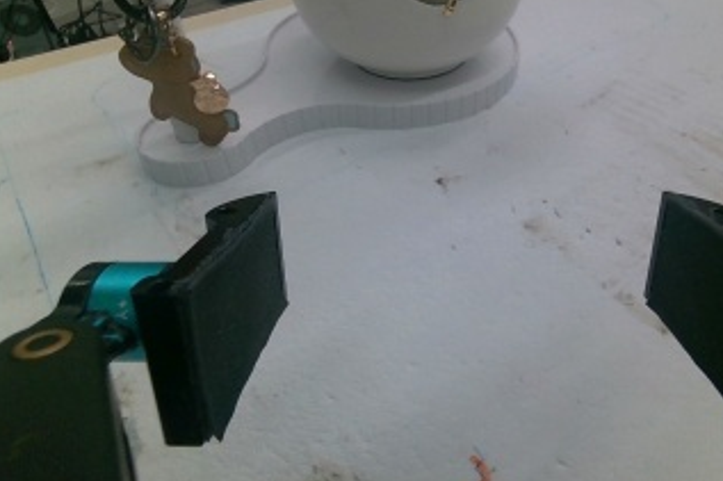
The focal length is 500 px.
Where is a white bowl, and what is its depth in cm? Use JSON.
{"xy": [391, 30], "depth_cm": 24.8}
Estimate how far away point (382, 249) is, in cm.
21.7
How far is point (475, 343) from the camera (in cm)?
18.4
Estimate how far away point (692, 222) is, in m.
0.09
